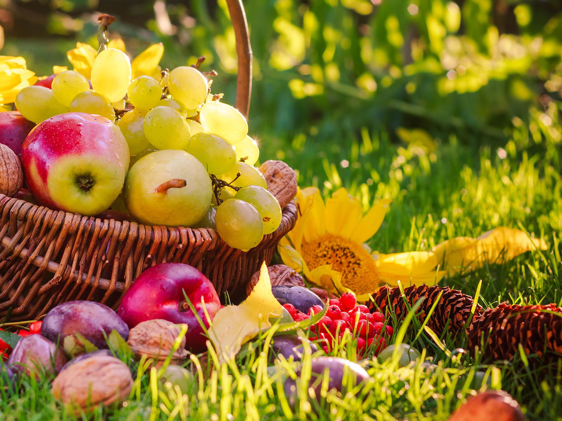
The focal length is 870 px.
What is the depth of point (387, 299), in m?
0.573
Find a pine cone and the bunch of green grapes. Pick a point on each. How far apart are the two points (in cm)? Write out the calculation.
Pine cone: at (442, 314), depth ~ 54.8 cm
Bunch of green grapes: at (172, 128), depth ~ 56.5 cm
Offset across the image ~ 20.7 cm
Depth offset = 56.5 - 54.8 = 1.7 cm
Total distance = sqrt(offset across the image**2 + depth offset**2) = sqrt(20.7**2 + 1.7**2) = 20.8 cm
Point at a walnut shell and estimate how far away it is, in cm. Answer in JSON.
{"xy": [92, 383], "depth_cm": 44.7}
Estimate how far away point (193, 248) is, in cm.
54.9
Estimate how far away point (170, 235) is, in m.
0.537
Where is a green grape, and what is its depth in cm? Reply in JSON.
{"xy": [111, 74], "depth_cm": 59.3}
